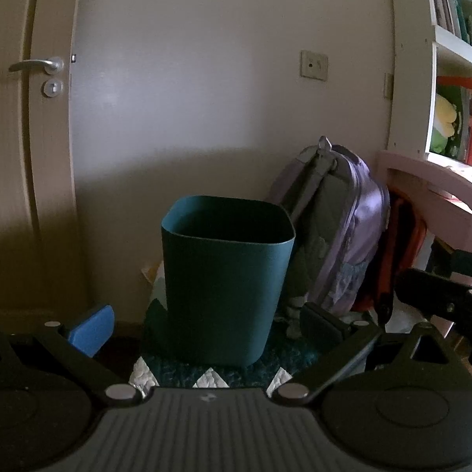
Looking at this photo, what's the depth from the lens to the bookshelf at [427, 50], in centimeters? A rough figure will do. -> around 52 cm
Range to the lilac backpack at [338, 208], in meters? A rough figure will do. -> around 0.59 m
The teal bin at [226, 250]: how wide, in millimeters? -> around 197 mm
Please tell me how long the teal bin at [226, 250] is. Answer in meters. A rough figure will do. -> around 0.35 m
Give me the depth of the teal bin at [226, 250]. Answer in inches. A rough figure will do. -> around 17 in
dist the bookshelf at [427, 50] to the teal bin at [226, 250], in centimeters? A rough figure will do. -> around 79 cm
